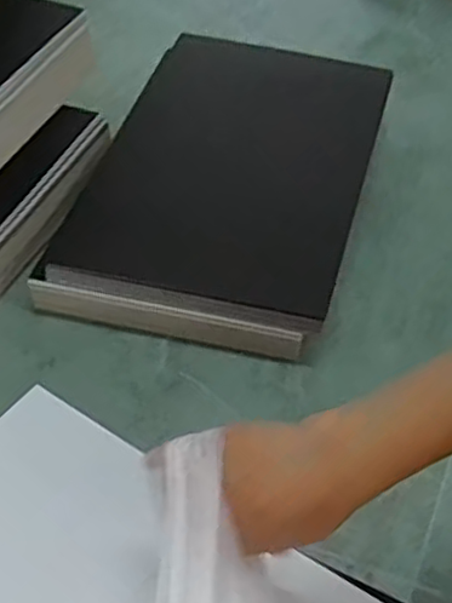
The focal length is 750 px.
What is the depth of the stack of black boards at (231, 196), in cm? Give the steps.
Endpoints: (245, 42), (165, 336)
True span ≈ 30.4 cm
Span in pixels = √((245 − 165)² + (336 − 42)²) = 305 px
Distance from the camera = focal length × true span / span in pixels = 750 × 30.4 / 305 = 74.8 cm
